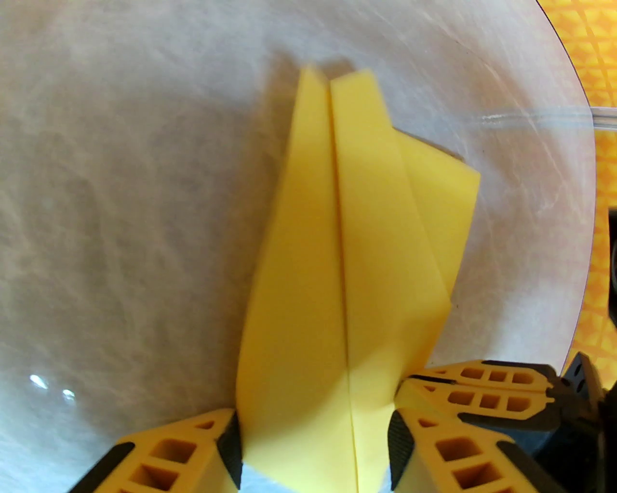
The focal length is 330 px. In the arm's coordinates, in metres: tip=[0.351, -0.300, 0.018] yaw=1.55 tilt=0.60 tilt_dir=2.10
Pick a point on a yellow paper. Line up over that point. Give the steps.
Yellow paper: at (397, 304)
Going straight down, the gripper lands at: (281, 400)
Gap right in the image ~ 0.044 m
Gap up in the image ~ 0.026 m
Image right, in the arm's axes = (cos(yaw), sin(yaw)) = (cos(1.55), sin(1.55)) = (0.021, 1.000)
Image up, in the arm's axes = (-sin(yaw), cos(yaw)) = (-1.000, 0.021)
Move = gap right * image right + gap up * image up = 0.044 * (0.021, 1.000) + 0.026 * (-1.000, 0.021) = (-0.025, 0.045) m
Target = tip + move = (0.351, -0.300) + (-0.025, 0.045) = (0.326, -0.255) m
Length of the move = sqrt((-0.025)**2 + 0.045**2) = 0.051 m
Already lined up (within 0.02 m)? 0.051 >= 0.02, so no
